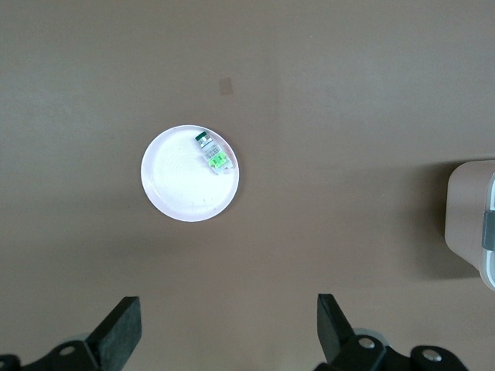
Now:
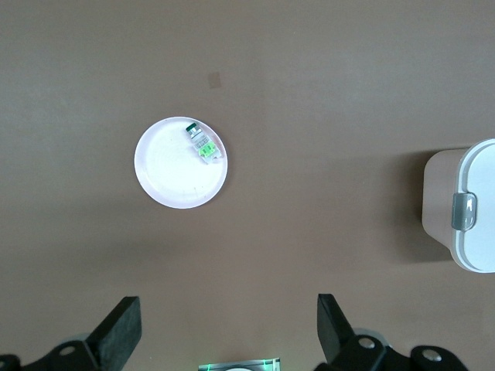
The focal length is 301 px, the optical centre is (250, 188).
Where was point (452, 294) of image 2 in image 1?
[475, 313]
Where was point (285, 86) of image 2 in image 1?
[301, 93]
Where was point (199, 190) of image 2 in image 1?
[208, 202]
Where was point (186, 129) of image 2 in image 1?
[196, 138]
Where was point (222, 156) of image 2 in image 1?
[233, 166]
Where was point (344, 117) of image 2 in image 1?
[363, 126]
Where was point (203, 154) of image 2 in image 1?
[213, 164]
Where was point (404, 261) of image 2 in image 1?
[425, 278]
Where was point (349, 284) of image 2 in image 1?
[366, 301]
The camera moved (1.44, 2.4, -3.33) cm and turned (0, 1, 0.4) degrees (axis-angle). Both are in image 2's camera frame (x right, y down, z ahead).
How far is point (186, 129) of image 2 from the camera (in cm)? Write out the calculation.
Same point in image 1: (196, 138)
Lens distortion: small
With the camera's turn undone = (196, 138) rotated by (0, -1, -0.4) degrees = (190, 138)
Disparity in y = 138 − 129 = 9 px, too small to triangulate
Estimated depth ≈ 58.4 cm
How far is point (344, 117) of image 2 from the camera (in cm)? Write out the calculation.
Same point in image 1: (363, 126)
Lens distortion: small
With the camera's turn undone = (363, 126) rotated by (0, -1, -0.4) degrees = (357, 126)
Disparity in x = 357 − 344 = 13 px
Pixels from centre = 357 − 250 = 107 px
Depth = (focal length × move right − pixels from centre × move ahead) / disparity = (301 × 1.44 − 107 × (-3.33)) / 13 = (433.44 − (-356.31)) / 13 = 789.75 / 13 = 60.8 cm
